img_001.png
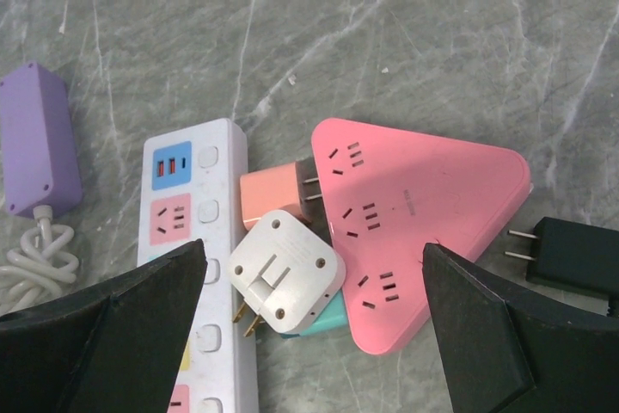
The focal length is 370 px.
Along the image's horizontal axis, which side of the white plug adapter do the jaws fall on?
right
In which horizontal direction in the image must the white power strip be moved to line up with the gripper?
right
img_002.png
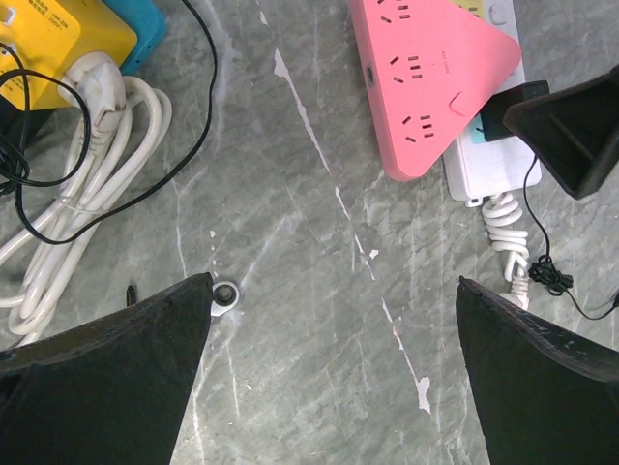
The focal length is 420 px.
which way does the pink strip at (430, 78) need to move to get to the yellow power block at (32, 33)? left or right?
left
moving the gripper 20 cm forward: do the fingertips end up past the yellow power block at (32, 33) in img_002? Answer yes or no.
yes
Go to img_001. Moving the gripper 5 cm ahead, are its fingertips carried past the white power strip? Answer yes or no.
no
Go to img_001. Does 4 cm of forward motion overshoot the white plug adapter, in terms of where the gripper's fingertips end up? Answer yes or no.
yes
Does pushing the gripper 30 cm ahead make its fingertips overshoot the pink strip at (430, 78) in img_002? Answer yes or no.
yes
